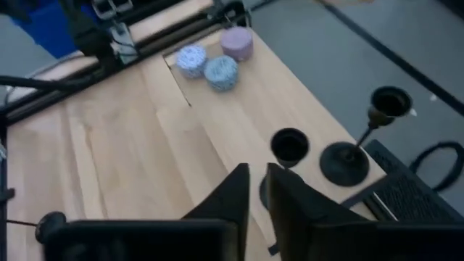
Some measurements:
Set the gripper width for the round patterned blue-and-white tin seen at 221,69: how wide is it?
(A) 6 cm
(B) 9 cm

A

